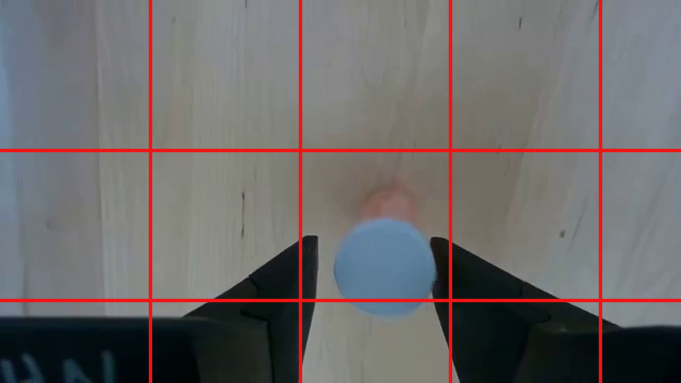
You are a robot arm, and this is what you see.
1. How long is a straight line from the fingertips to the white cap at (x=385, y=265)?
About 0.8 inches.
